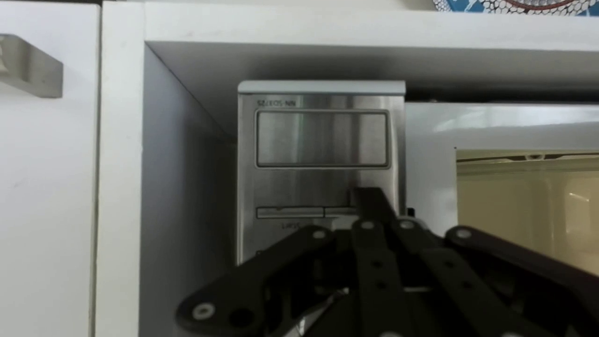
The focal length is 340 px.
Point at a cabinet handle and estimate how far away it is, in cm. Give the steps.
Location: (30, 68)
Edge pixels: (21, 89), (37, 48)
Size in the image = sqrt((37 - 21)^2 + (89 - 48)^2) = 44 px
Real size ≈ 1.8 cm
Distance from the camera = focal length * real size / size in the image = 340 * 1.8 / 44 = 13.9 cm
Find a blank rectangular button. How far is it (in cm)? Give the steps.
Location: (265, 212)
Edge pixels: (256, 213), (323, 212)
Size in the image = sqrt((323 - 256)^2 + (213 - 212)^2) = 67 px
Real size ≈ 3.3 cm
Distance from the camera = focal length * real size / size in the image = 340 * 3.3 / 67 = 16.7 cm
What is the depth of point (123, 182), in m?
0.157
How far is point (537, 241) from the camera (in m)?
0.512
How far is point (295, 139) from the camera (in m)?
0.172
